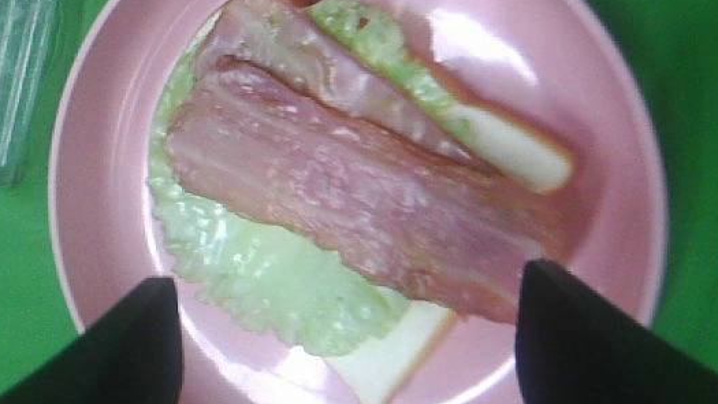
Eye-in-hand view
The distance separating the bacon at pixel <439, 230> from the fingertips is 3.6 inches.
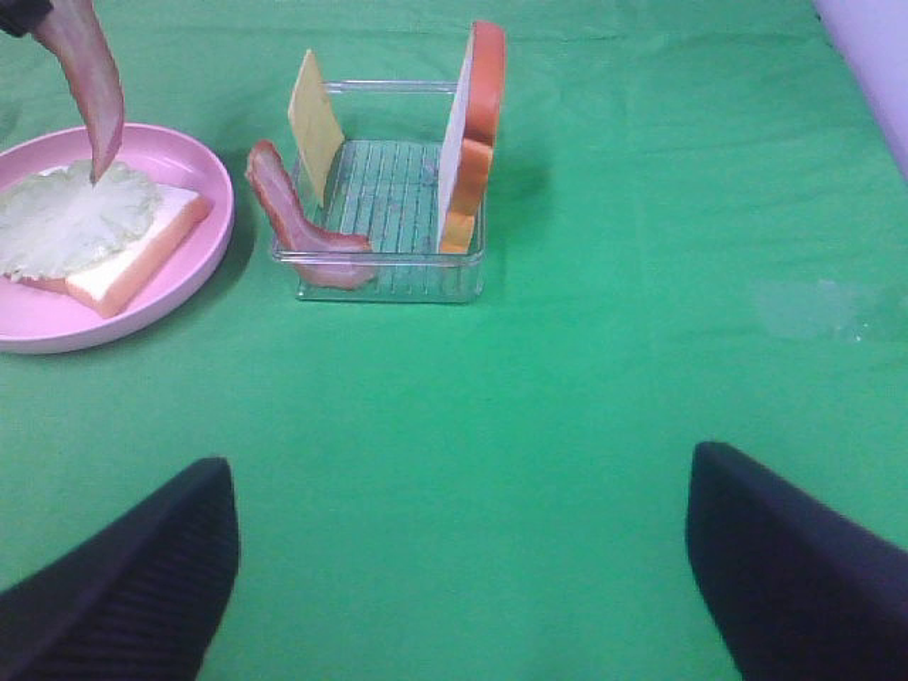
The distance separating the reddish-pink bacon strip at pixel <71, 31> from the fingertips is 14.8 inches.
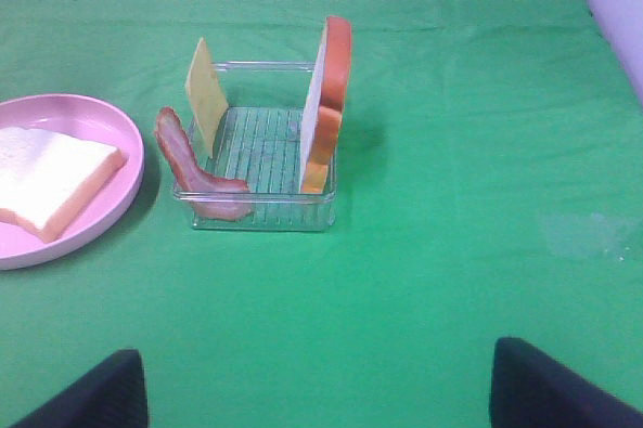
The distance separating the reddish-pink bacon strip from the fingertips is 13.8 inches.
